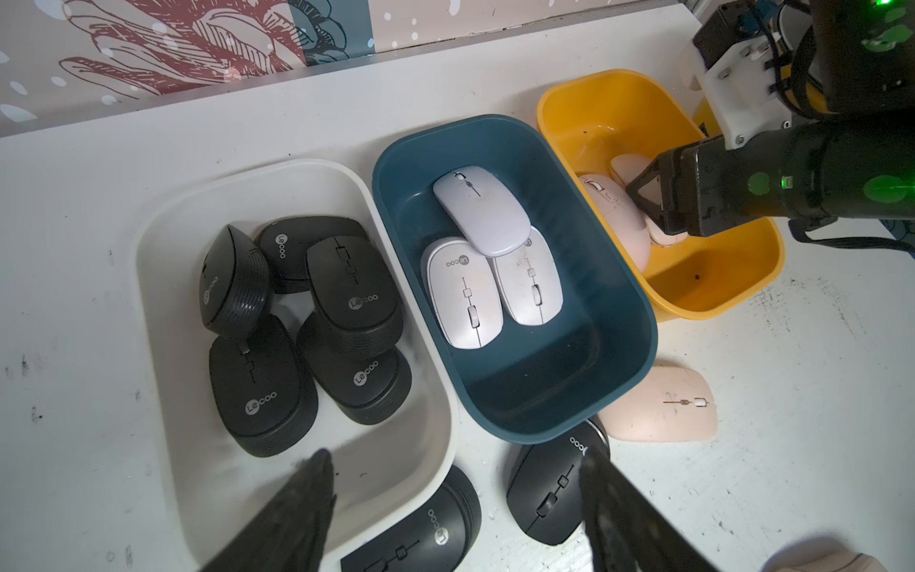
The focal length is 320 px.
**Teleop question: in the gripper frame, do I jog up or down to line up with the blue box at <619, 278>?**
down

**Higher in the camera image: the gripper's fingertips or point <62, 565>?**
the gripper's fingertips

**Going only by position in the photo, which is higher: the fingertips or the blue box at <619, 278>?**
the blue box at <619, 278>

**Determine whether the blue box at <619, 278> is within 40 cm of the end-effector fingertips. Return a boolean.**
true

